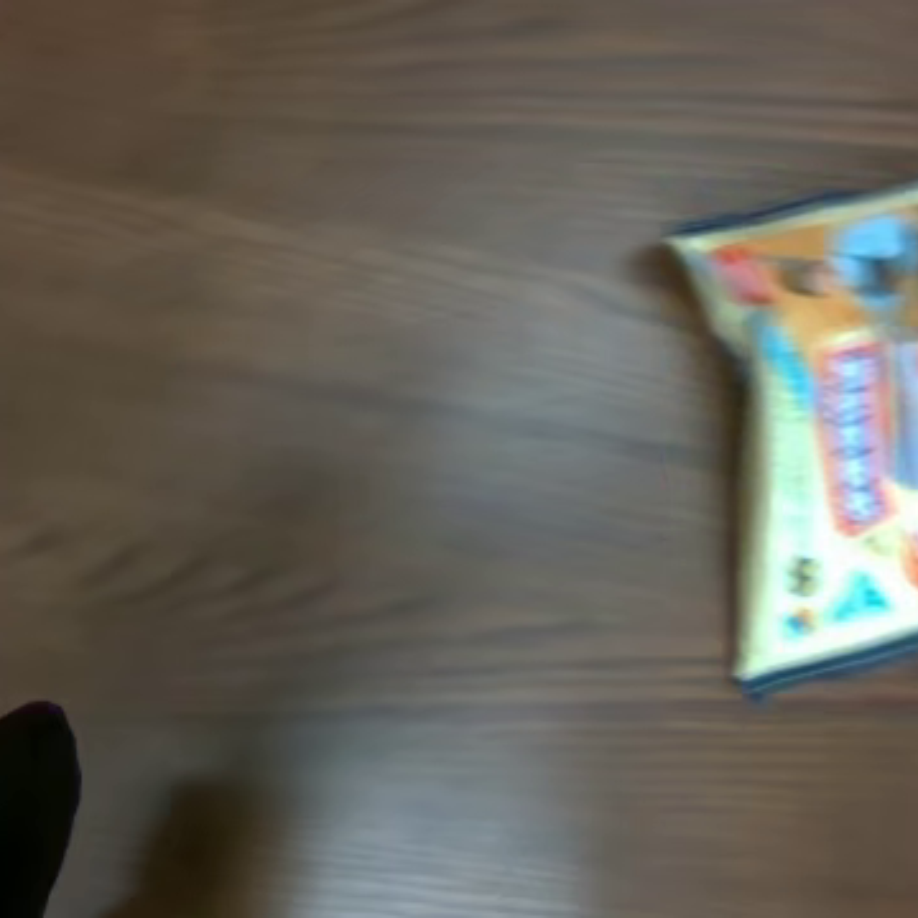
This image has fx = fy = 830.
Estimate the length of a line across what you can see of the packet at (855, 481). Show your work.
Actual span ≈ 21.6 cm
Endpoints: (813, 201), (883, 658)
Apparent span = √((883 − 813)² + (658 − 201)²) = 462 px
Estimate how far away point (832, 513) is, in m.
0.38
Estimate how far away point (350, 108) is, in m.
0.39
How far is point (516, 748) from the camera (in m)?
0.40
